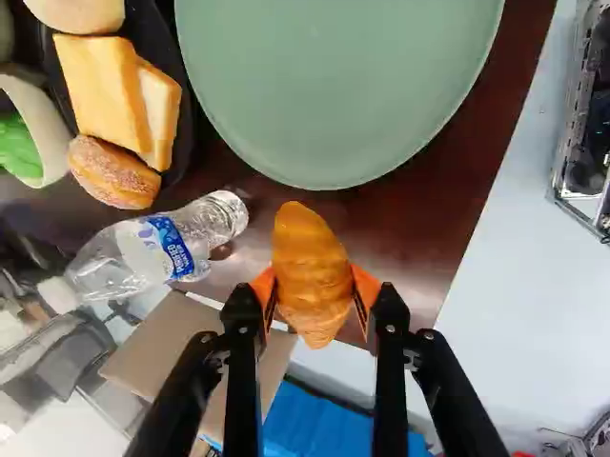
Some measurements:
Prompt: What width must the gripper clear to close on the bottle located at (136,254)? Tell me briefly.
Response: Something like 6.4 cm.

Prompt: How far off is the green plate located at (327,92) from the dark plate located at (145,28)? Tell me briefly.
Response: Best guess: 20.9 cm.

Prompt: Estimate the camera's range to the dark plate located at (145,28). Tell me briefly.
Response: Maybe 22.6 cm.

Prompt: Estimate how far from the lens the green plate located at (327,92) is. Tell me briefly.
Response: Estimated at 19.5 cm.

